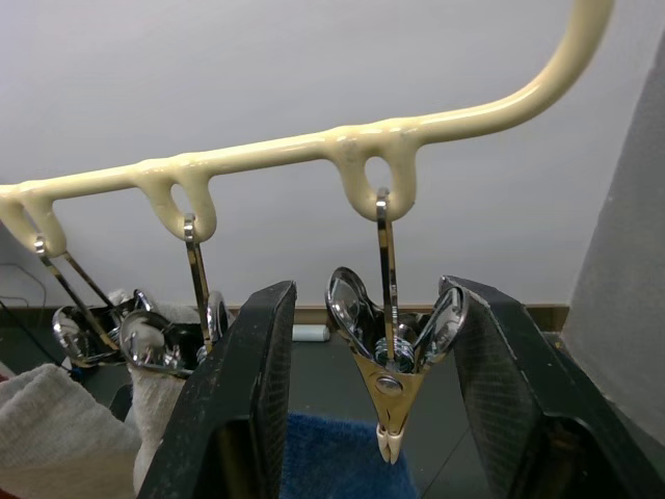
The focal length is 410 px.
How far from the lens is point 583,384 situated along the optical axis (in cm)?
6.3

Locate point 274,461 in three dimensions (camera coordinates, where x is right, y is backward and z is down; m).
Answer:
(-0.010, -0.074, 0.040)

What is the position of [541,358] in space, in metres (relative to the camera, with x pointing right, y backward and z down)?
(0.035, -0.067, 0.019)

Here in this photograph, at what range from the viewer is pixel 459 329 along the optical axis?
88mm

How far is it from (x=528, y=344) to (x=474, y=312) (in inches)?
0.63

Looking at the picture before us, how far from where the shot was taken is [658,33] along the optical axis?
655 millimetres

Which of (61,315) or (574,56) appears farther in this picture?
(61,315)

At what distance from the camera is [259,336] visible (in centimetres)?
7.3

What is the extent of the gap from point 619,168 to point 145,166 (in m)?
0.895

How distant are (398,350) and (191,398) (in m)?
0.057

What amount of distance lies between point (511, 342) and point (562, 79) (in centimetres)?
5.9

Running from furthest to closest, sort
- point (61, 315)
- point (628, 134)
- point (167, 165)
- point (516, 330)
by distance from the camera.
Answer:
point (628, 134), point (61, 315), point (167, 165), point (516, 330)

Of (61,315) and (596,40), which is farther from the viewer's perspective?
(61,315)

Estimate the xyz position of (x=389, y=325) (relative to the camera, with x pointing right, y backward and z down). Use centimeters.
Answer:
(1.4, -9.9, 1.9)

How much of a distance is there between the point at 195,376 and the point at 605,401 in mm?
66

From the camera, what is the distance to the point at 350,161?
9.6 cm

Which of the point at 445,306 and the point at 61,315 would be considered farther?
the point at 61,315

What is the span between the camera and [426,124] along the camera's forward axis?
0.321ft

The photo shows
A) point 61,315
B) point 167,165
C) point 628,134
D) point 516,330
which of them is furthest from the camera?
point 628,134

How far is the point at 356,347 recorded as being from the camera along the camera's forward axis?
0.102 m

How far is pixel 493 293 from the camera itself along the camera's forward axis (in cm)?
8.5

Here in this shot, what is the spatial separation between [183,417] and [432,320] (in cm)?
6.1

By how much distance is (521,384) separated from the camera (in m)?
0.064
